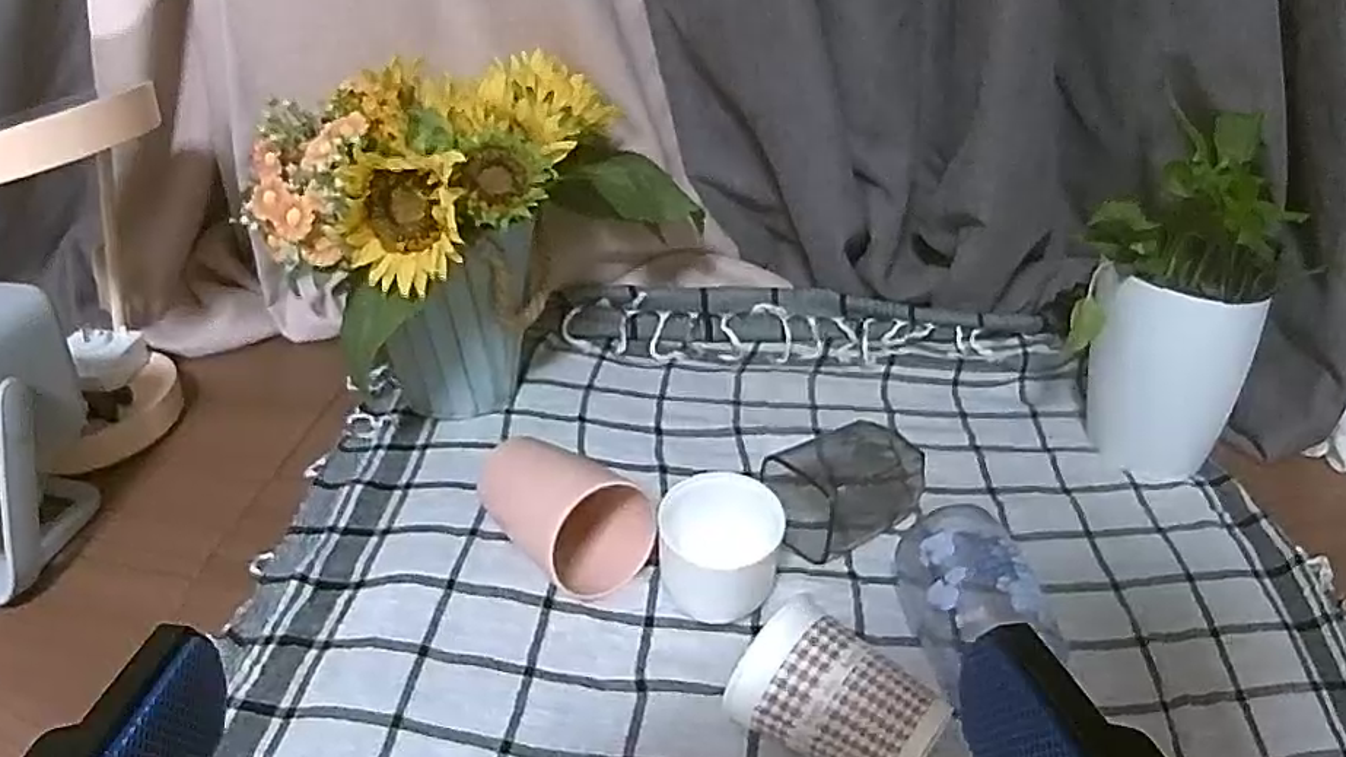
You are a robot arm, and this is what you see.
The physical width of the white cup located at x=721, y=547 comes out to 2.4 inches.
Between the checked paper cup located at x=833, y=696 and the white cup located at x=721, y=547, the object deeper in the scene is the white cup.
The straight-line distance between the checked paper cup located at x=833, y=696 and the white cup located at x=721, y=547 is 4.3 inches.
